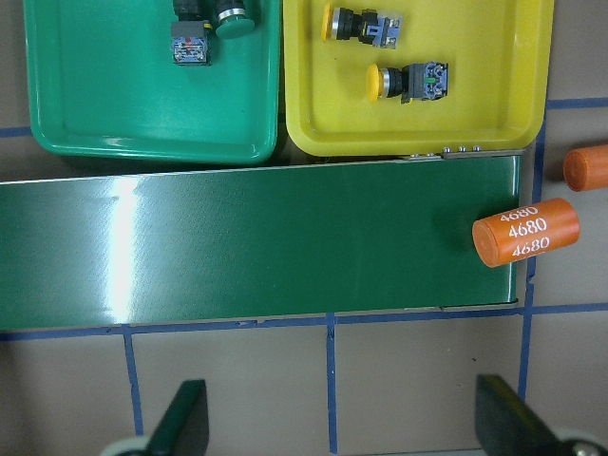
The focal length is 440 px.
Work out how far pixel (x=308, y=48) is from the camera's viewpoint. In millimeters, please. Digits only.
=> 462
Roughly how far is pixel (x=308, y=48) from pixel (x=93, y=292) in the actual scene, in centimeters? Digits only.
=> 33.3
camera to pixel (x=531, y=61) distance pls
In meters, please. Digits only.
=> 0.448
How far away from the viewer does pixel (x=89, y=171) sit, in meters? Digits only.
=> 0.491
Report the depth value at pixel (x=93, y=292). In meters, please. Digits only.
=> 0.445
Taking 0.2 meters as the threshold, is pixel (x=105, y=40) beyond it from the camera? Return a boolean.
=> True
